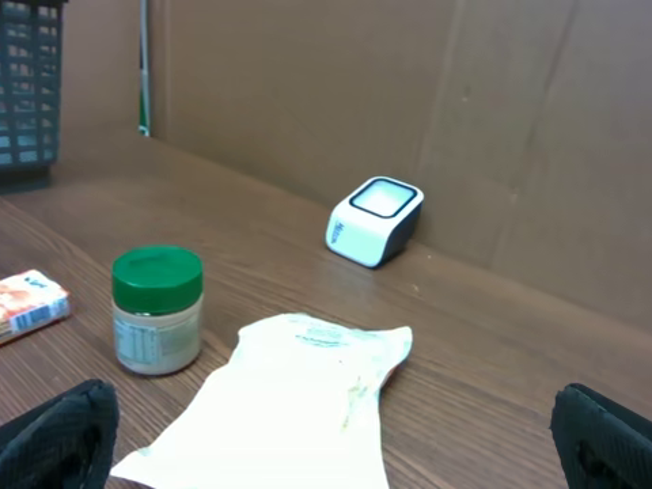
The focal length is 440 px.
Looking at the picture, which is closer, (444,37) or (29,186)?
(444,37)

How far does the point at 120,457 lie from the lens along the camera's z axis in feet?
0.937

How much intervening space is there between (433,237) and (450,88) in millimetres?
215

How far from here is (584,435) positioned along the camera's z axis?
8.4 cm

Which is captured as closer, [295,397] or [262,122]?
[295,397]

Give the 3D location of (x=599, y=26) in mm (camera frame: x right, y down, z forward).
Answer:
(309, -246, 477)

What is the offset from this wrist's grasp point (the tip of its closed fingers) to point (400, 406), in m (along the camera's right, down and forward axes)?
(0.057, 0.098, 0.263)

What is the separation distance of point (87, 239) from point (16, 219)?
0.102 meters

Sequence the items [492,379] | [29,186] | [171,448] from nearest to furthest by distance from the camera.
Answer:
[171,448], [492,379], [29,186]

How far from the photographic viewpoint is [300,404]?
30.8 cm

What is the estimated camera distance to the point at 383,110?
0.667 m

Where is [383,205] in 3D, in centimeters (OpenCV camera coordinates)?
(7.8, -5.2, 58.8)

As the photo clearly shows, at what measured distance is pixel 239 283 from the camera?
0.498 metres

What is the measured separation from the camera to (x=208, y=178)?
2.651 ft

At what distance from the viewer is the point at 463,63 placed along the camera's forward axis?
0.577 metres

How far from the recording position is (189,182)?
2.550ft

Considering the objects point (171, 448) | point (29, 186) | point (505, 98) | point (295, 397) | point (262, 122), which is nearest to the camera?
point (171, 448)

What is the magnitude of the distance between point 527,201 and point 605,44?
199 millimetres

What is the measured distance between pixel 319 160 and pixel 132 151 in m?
0.400

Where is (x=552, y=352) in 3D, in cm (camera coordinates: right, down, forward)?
(24.1, 11.5, 45.7)

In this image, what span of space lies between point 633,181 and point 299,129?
1.675 ft

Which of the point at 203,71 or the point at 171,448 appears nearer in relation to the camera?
the point at 171,448

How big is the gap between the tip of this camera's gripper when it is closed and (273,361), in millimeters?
262

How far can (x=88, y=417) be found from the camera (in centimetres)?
8.4

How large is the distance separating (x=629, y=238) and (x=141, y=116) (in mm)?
1046

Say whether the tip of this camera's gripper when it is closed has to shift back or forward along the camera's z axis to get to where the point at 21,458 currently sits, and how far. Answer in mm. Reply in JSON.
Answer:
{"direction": "back", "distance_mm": 28}

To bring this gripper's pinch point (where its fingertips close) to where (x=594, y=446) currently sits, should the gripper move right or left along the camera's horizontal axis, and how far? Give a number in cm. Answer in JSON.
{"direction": "right", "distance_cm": 4.7}
